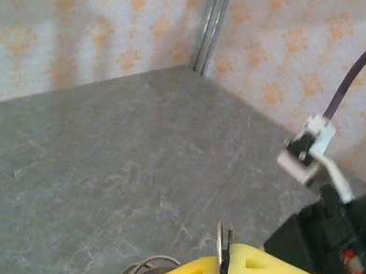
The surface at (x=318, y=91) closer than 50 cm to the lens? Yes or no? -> no
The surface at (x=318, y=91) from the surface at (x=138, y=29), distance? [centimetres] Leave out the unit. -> 37.2
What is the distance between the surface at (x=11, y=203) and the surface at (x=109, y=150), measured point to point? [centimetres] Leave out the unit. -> 15.5
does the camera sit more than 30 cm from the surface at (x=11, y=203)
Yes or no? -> yes
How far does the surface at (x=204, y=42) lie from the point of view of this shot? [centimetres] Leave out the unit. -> 84.3
